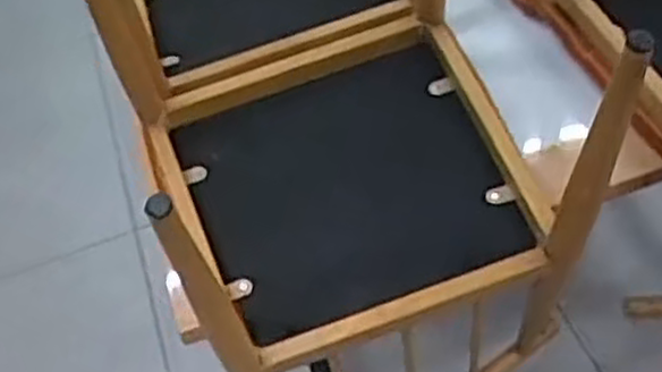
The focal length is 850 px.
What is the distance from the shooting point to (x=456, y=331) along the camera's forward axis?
5.006ft

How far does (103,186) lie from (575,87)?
43.02 inches

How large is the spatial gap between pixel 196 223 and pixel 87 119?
1.046 metres

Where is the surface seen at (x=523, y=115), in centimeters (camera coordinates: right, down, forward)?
(29.9, -11.3, 135.6)

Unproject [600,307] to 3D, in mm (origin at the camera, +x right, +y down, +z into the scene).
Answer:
(503, 226, 1679)

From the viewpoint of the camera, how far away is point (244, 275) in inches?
38.94

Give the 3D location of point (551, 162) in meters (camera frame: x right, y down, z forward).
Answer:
(0.281, -0.032, 1.122)

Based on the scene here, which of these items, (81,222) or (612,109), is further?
(81,222)

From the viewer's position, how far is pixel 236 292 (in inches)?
38.11

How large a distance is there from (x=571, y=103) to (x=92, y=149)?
110.4cm

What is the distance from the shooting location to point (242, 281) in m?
0.974

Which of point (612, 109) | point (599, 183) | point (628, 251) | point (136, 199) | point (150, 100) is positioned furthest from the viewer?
point (136, 199)

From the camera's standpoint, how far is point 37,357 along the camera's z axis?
183.4 centimetres

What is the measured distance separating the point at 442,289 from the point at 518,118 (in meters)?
0.519

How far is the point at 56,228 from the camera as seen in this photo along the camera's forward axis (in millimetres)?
1929

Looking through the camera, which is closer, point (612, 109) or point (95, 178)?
point (612, 109)

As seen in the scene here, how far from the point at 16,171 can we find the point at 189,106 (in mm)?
1042

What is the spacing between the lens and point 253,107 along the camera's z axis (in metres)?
1.088

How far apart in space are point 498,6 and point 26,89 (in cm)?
119.3

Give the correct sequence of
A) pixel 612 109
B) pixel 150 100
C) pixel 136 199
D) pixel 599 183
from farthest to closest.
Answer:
1. pixel 136 199
2. pixel 150 100
3. pixel 599 183
4. pixel 612 109

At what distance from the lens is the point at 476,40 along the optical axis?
1.202 meters

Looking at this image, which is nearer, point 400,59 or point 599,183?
point 599,183

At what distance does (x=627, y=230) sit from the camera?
151.3cm
